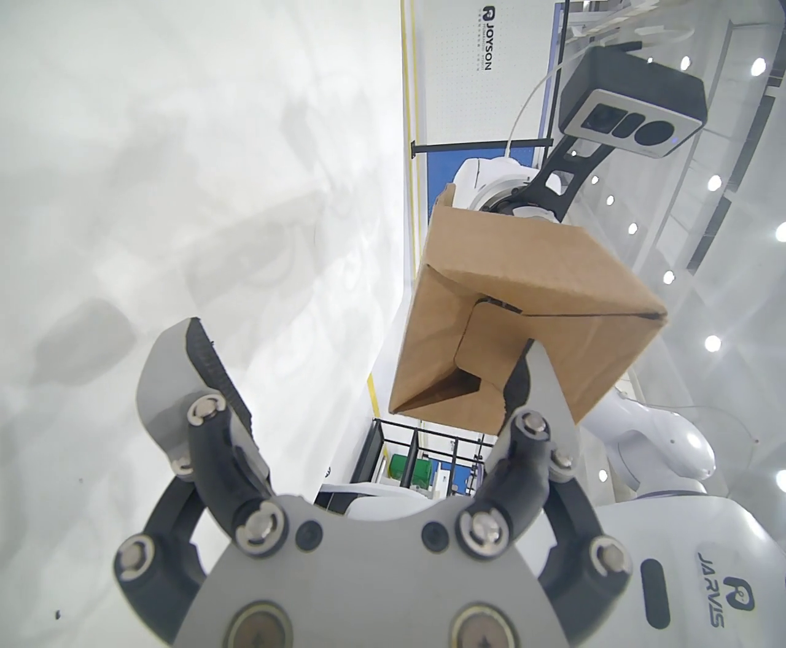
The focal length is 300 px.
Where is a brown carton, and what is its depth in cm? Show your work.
Pixel: (498, 280)
Opposite edges: (413, 297), (643, 349)
Span in the image = √((643 - 413)² + (349 - 297)²) = 236 px
Real span ≈ 8.1 cm
Distance = focal length × real span / span in the image = 300 × 8.1 / 236 = 10.3 cm
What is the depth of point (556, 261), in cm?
10.9
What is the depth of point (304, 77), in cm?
23.0
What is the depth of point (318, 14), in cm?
23.1
